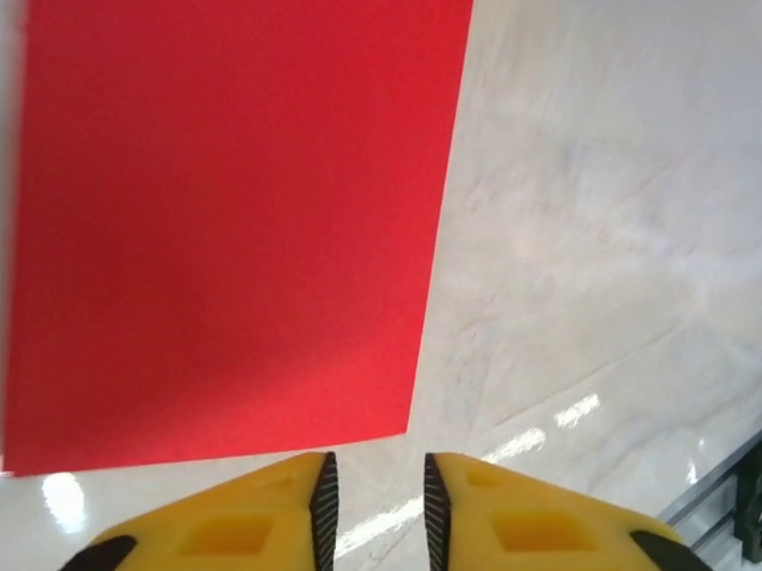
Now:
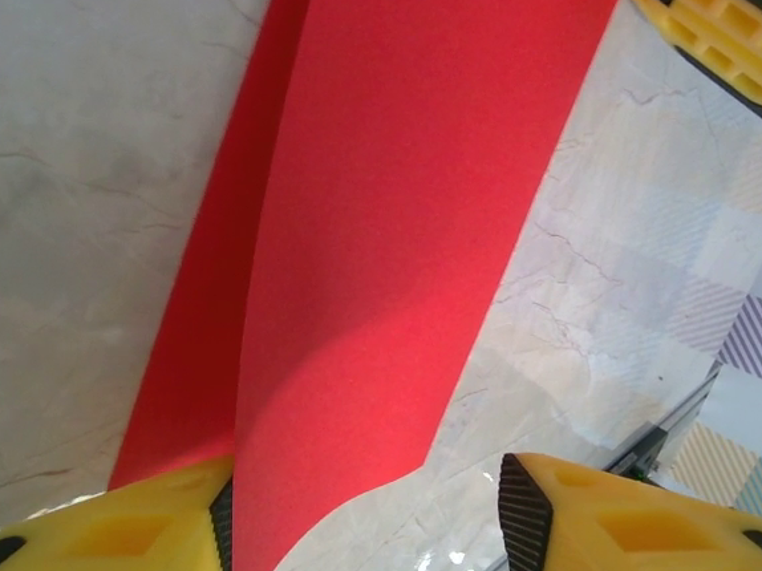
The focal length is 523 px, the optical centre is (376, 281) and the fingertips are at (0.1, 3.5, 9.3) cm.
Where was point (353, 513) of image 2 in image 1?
[361, 468]
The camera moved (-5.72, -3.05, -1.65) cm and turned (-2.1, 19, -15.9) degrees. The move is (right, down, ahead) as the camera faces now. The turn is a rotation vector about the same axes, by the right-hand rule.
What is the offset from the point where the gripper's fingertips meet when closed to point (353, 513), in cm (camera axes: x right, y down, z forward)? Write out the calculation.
Same point in image 1: (361, 468)
Lens distortion: small
Without the rotation = (361, 468) rotated by (2.1, -19, 15.9) degrees = (129, 424)
Disparity in x = 129 - 353 = -224 px
Pixels from centre = 129 - 376 = -247 px
Depth = (focal length × move right - pixels from centre × move ahead) / disparity = (523 × (-5.72) - (-247) × (-1.65)) / (-224) = (-2991.56 - 407.55) / (-224) = -3399.11 / (-224) = 15.2 cm
Right of the camera = (x - centre x) × depth / focal length = (353 - 376) × 15.2 / 523 = -0.7 cm
Down from the camera = (y - centre y) × depth / focal length = (513 - 281) × 15.2 / 523 = 6.7 cm
Offset = (right, down, depth) - fingertips = (-0.7, 6.7, 15.2) - (0.1, 3.5, 9.3) = (-0.8, 3.2, 5.9) cm
Is that point where the fingertips would close? no
